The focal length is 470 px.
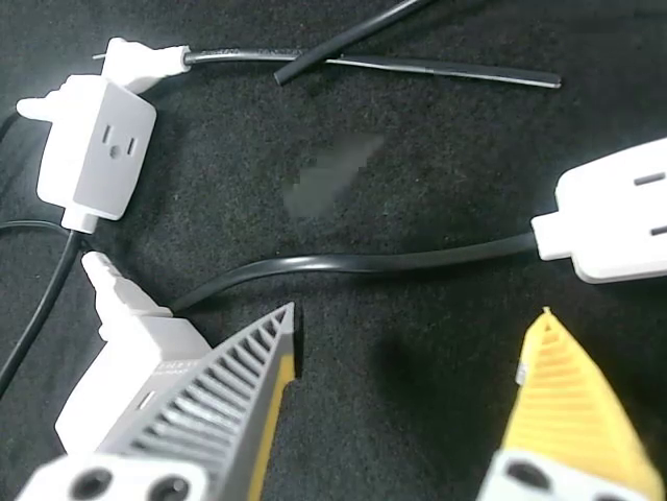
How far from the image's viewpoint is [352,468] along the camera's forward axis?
0.145 meters

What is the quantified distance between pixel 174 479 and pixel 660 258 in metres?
0.108

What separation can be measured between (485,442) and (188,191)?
0.455ft

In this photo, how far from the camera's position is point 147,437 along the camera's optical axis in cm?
8.3

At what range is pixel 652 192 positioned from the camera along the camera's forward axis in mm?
107

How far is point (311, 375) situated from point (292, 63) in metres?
0.112

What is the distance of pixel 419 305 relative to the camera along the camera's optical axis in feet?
0.477

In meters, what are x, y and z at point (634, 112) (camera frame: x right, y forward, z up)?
(0.085, 0.132, 0.039)

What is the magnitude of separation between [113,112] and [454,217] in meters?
0.134

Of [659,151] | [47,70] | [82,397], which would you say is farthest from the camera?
[47,70]

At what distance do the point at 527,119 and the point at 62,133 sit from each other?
16.6 cm

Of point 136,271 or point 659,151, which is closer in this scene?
point 659,151

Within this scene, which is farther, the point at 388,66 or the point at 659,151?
the point at 388,66

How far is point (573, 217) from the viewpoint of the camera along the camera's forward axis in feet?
0.383

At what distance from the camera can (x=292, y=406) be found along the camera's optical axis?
0.156m

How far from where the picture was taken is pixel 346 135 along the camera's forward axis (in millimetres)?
166

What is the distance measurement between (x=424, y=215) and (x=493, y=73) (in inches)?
1.94

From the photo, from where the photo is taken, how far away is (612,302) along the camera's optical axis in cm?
12.6

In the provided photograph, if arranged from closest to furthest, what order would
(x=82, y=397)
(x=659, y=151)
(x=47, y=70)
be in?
(x=659, y=151) → (x=82, y=397) → (x=47, y=70)

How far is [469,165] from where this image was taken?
14.7cm

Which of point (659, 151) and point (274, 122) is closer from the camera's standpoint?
point (659, 151)

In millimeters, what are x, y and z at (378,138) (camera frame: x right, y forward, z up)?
(16, 161, 39)

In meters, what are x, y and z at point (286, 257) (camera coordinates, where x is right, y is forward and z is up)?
(-0.016, 0.162, -0.002)
